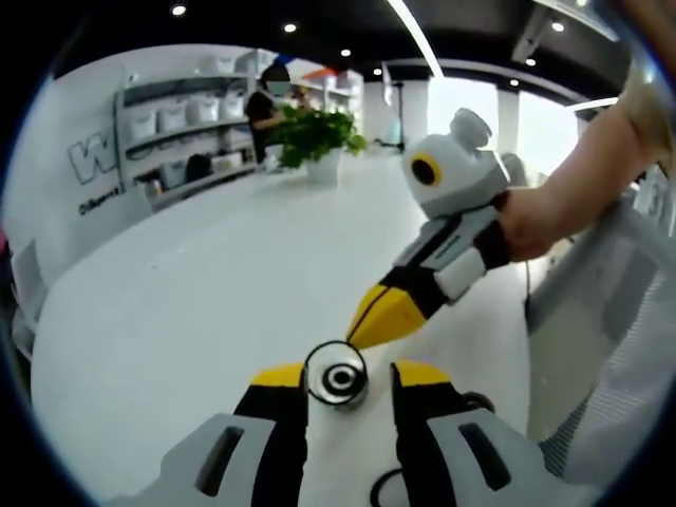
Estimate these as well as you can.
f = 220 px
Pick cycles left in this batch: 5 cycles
Estimate how far from the lens the spot near (338, 381) is. -> 14.8cm.
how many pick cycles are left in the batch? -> 5 cycles
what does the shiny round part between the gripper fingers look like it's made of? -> metal, by the look of it
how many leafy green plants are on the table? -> There is one leafy plant on the table.
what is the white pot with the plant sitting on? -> the long white table
